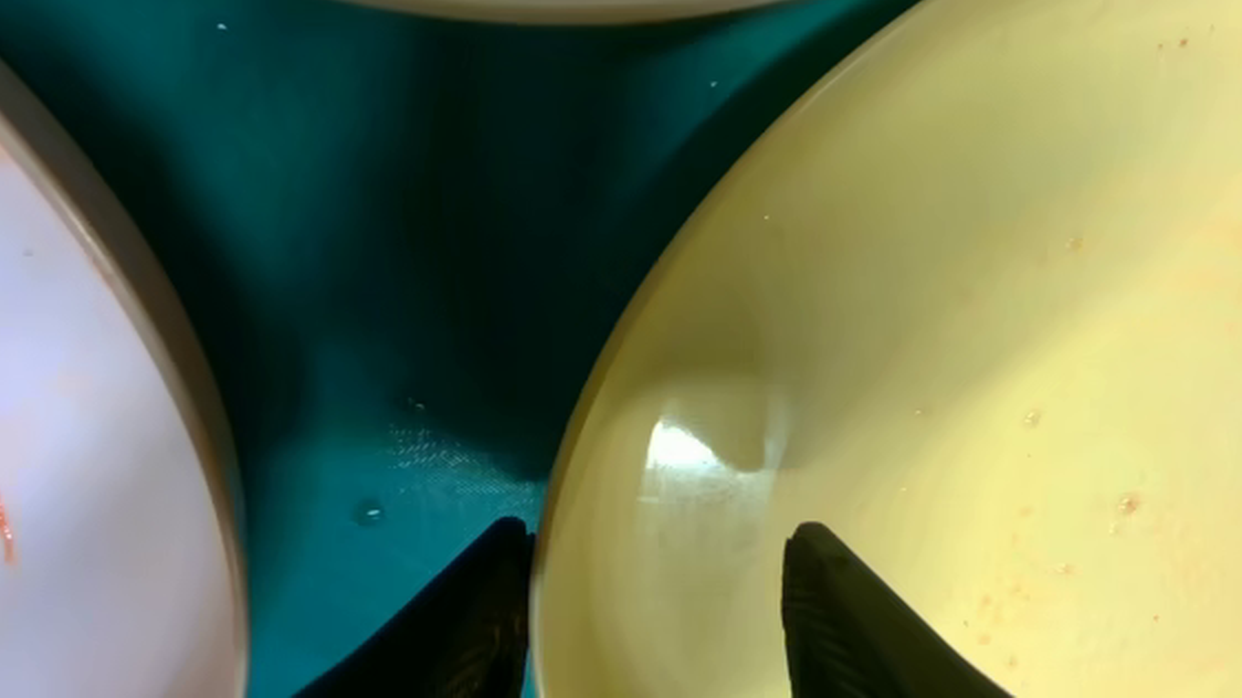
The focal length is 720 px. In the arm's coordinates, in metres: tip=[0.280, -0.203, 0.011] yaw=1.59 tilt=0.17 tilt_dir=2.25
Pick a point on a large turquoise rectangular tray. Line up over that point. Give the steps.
Large turquoise rectangular tray: pixel (394, 235)
Spot straight below the gripper: (648, 520)
Gap right in the picture ≈ -0.032 m
Gap up in the picture ≈ 0.042 m
Picture right, in the arm's axes = (cos(yaw), sin(yaw)) = (cos(1.59), sin(1.59)) = (-0.019, 1.000)
Picture up, in the arm's axes = (-sin(yaw), cos(yaw)) = (-1.000, -0.019)
Move = gap right × picture right + gap up × picture up = -0.032 × (-0.019, 1.000) + 0.042 × (-1.000, -0.019) = (-0.041, -0.033) m
Goal = tip + move = (0.280, -0.203) + (-0.041, -0.033) = (0.239, -0.236) m
Length of the move = √((-0.041)² + (-0.033)²) = 0.053 m
Lined up already (within 0.02 m)? 0.053 ≥ 0.02, so no
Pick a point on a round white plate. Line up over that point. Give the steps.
Round white plate: pixel (43, 453)
Spot straight below the gripper: (648, 520)
Gap right in the picture ≈ -0.080 m
Gap up in the picture ≈ 0.014 m
Picture right, in the arm's axes = (cos(yaw), sin(yaw)) = (cos(1.59), sin(1.59)) = (-0.019, 1.000)
Picture up, in the arm's axes = (-sin(yaw), cos(yaw)) = (-1.000, -0.019)
Move = gap right × picture right + gap up × picture up = -0.080 × (-0.019, 1.000) + 0.014 × (-1.000, -0.019) = (-0.012, -0.080) m
Goal = tip + move = (0.280, -0.203) + (-0.012, -0.080) = (0.268, -0.283) m
Length of the move = √((-0.012)² + (-0.080)²) = 0.081 m
Lined up already (within 0.02 m)? 0.081 ≥ 0.02, so no
